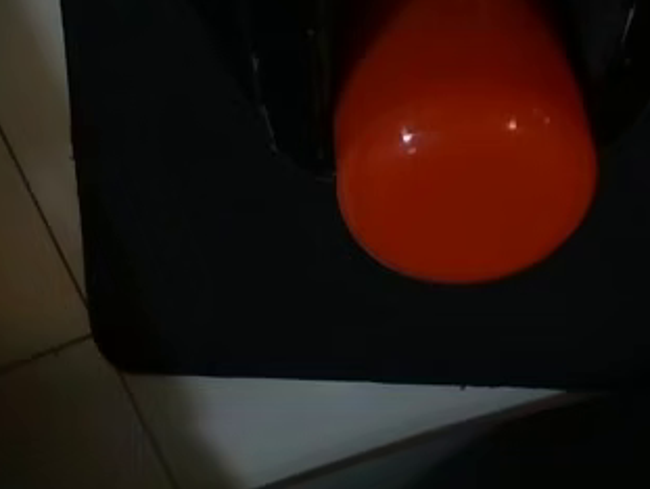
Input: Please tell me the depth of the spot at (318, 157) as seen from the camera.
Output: 8.4cm
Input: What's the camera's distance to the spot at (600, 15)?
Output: 7.6cm
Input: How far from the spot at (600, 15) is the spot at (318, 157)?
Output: 3.0cm
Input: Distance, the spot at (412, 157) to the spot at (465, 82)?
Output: 0.8cm
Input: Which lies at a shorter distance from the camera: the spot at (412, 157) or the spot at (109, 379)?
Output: the spot at (412, 157)
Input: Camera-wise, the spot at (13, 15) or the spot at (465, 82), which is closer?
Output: the spot at (465, 82)
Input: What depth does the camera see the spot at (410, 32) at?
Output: 7.8cm
